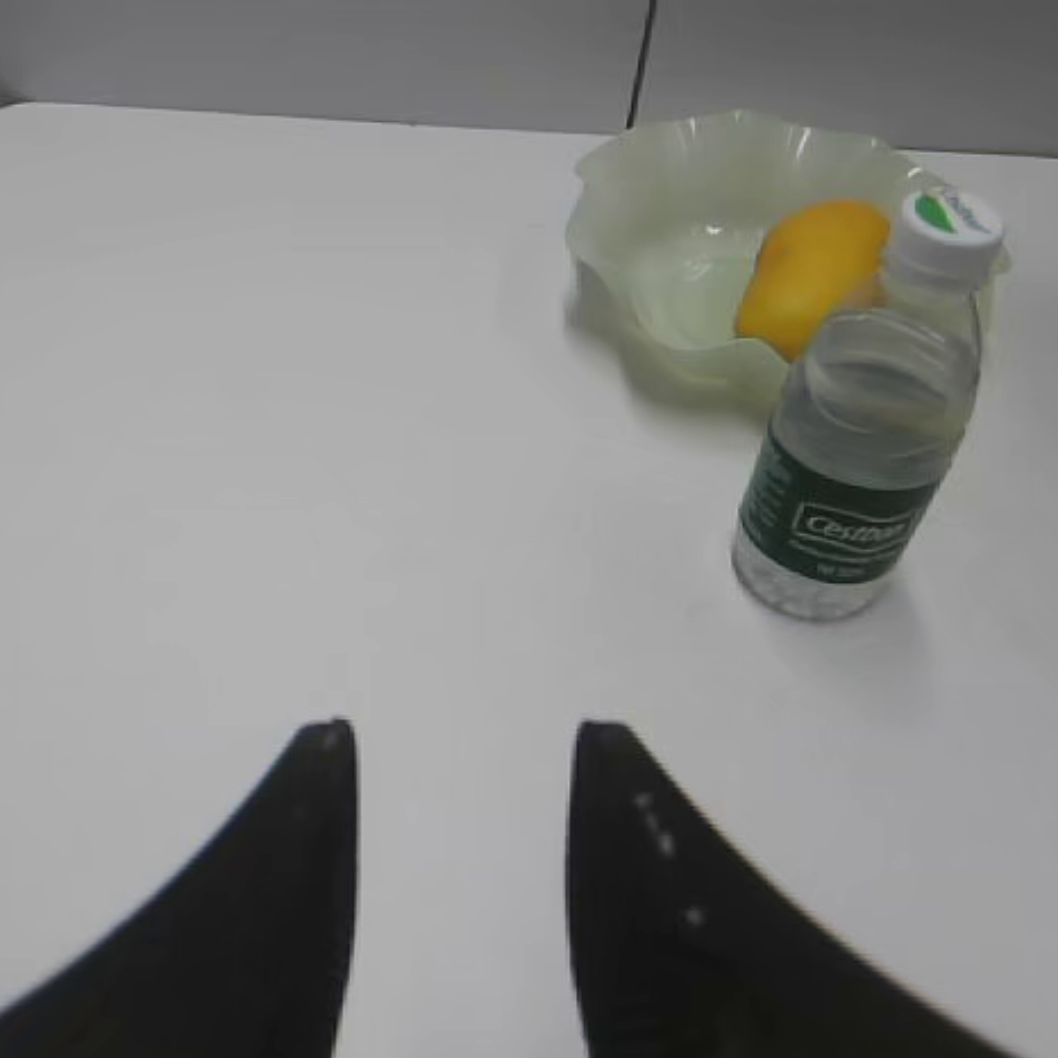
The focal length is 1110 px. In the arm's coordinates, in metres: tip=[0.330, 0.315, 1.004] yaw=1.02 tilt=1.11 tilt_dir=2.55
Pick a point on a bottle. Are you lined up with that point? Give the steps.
Bottle: at (868, 425)
Going straight down, the gripper lands: below the picture
Gap right in the picture ≈ 0.150 m
Gap up in the picture ≈ 0.216 m
Picture right, in the arm's axes = (cos(yaw), sin(yaw)) = (cos(1.02), sin(1.02)) = (0.523, 0.852)
Picture up, in the arm's axes = (-sin(yaw), cos(yaw)) = (-0.852, 0.523)
Move = gap right × picture right + gap up × picture up = 0.150 × (0.523, 0.852) + 0.216 × (-0.852, 0.523) = (-0.106, 0.241) m
Goal = tip + move = (0.330, 0.315) + (-0.106, 0.241) = (0.224, 0.556) m
Distance to move = √((-0.106)² + 0.241²) = 0.263 m
Lined up (within 0.02 m)? 0.263 ≥ 0.02, so no
